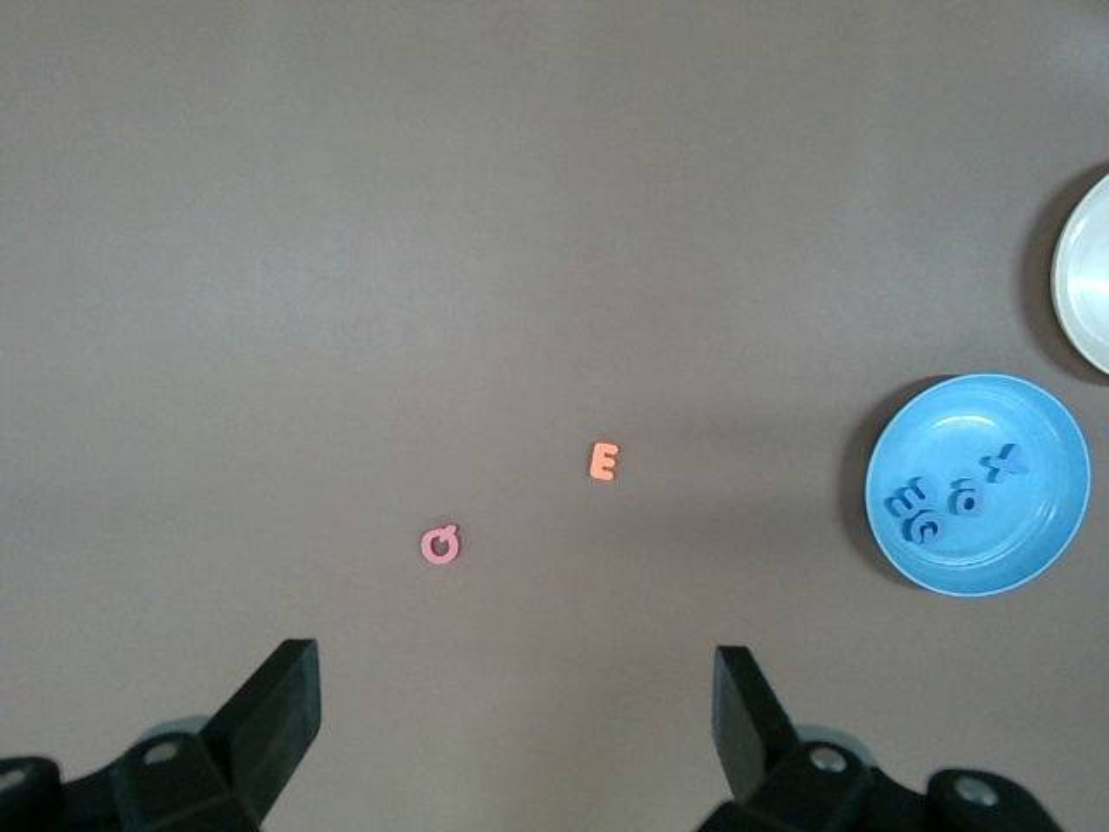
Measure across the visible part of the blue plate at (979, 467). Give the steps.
Actual size: about 19.5 cm
Opposite edges: (978, 375), (978, 595)
Size in pixels = 595 - 375 = 220 px
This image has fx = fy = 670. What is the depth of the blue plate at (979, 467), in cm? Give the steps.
Depth = focal length * actual size / size in pixels = 670 * 19.5 / 220 = 59.4 cm
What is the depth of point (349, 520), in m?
0.600
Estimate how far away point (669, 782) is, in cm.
63.4
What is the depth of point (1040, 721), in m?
0.631
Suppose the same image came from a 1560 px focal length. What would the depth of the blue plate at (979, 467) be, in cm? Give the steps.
Depth = focal length * actual size / size in pixels = 1560 * 19.5 / 220 = 138.3 cm
